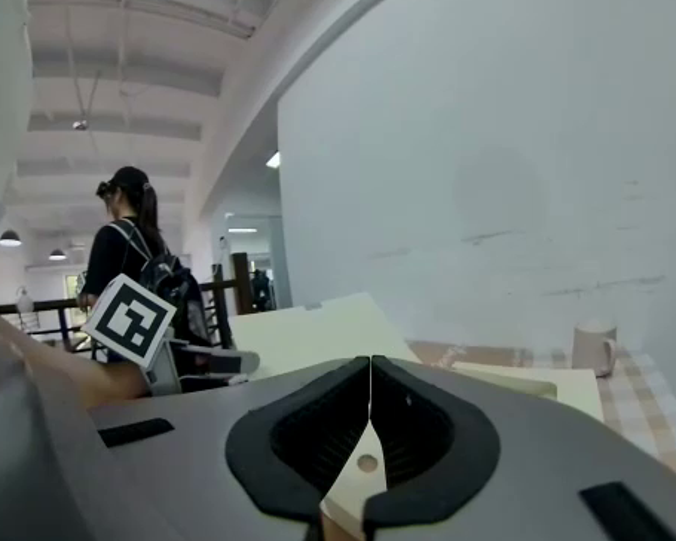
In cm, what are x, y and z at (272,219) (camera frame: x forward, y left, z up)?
(496.2, 149.2, 113.9)

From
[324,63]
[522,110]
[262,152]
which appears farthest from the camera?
[262,152]

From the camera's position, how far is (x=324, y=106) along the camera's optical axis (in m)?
0.877

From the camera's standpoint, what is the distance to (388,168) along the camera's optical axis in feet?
2.183

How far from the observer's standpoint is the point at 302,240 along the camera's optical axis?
1109 mm

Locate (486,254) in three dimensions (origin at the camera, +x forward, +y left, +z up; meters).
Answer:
(0.475, -0.360, 0.033)

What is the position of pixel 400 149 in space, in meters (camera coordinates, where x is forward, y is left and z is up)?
(0.619, -0.188, 0.376)

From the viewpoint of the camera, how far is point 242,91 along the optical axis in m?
1.661

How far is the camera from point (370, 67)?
25.55 inches

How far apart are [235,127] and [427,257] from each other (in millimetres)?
2108

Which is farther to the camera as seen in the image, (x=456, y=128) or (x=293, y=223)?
(x=293, y=223)

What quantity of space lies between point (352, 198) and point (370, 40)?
664 millimetres

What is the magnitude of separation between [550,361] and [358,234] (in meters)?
0.680

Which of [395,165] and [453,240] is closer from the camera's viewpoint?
[453,240]

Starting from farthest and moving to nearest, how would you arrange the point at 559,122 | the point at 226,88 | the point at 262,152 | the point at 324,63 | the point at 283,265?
the point at 283,265 > the point at 226,88 > the point at 262,152 > the point at 324,63 > the point at 559,122

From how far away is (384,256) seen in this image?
0.727 m

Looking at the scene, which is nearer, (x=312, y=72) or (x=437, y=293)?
(x=437, y=293)

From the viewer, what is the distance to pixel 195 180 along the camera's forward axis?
391.0 cm

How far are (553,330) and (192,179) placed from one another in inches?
223.31

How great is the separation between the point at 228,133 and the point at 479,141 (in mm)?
2405

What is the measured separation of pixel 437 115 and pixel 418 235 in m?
0.356

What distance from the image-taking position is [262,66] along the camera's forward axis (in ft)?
4.376

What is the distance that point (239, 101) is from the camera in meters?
1.706
